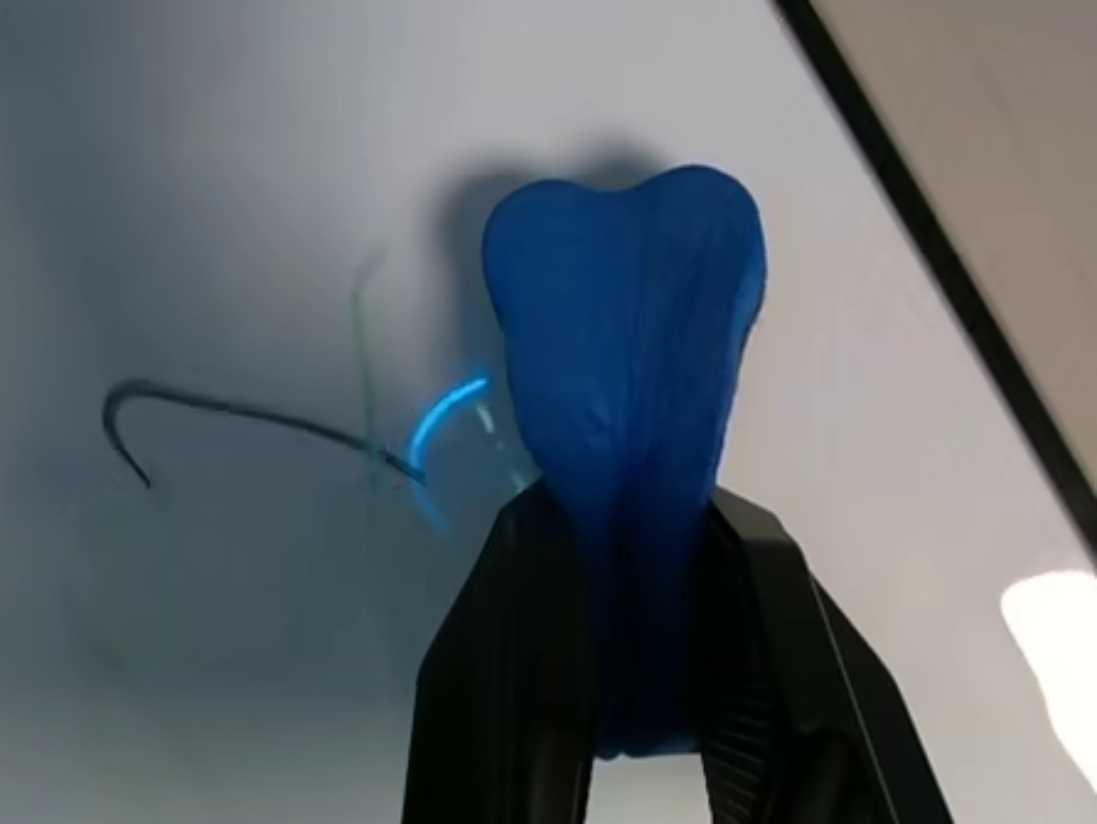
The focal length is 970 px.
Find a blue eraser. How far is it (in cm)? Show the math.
Pixel: (625, 291)
Endpoints: (617, 193), (670, 752)
Size in the image = sqrt((670 - 617)**2 + (752 - 193)**2) = 562 px
Physical size ~ 7.3 cm
Distance from the camera = focal length * physical size / size in the image = 970 * 7.3 / 562 = 12.6 cm
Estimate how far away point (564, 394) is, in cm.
11.6
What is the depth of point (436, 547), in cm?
16.6
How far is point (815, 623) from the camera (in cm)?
9.7
